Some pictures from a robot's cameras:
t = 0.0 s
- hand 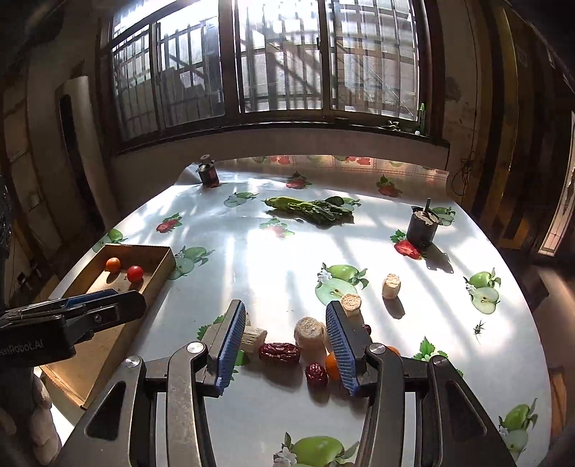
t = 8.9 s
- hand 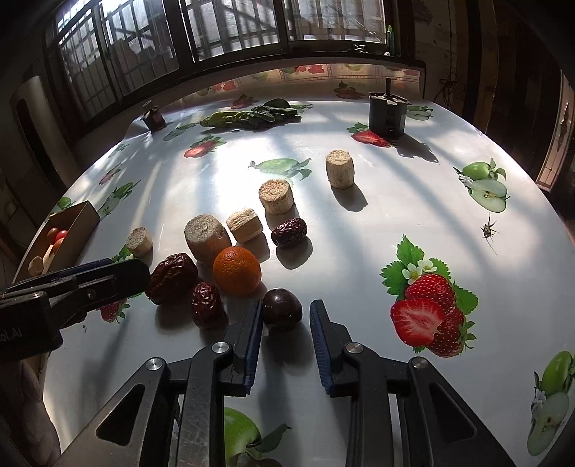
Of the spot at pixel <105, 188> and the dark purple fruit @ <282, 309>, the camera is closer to the dark purple fruit @ <282, 309>.
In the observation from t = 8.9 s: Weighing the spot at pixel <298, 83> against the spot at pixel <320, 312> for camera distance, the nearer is the spot at pixel <320, 312>.
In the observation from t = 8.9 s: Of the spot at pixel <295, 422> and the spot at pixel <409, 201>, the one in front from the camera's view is the spot at pixel <295, 422>.
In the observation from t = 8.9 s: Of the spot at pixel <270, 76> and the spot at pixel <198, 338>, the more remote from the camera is the spot at pixel <270, 76>.
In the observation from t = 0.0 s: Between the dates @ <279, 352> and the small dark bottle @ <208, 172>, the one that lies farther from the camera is the small dark bottle.
